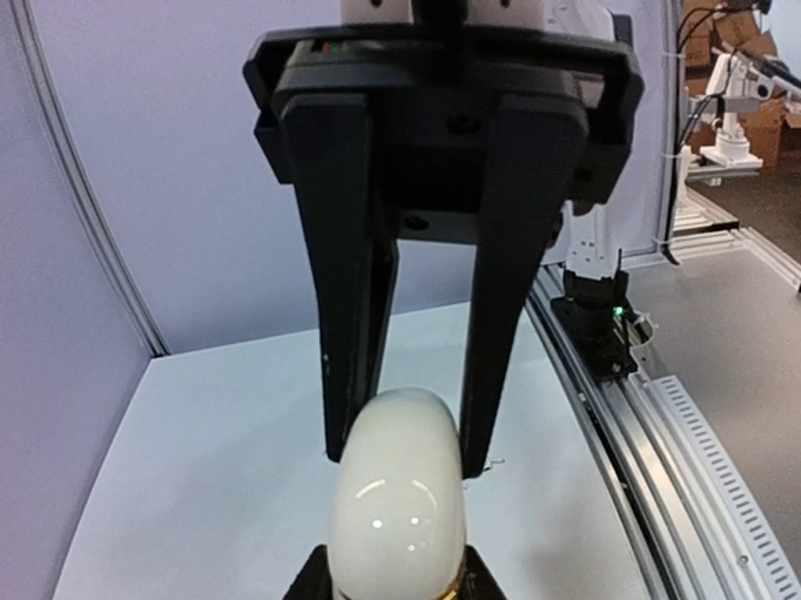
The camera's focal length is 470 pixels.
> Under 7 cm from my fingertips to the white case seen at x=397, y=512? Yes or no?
Yes.
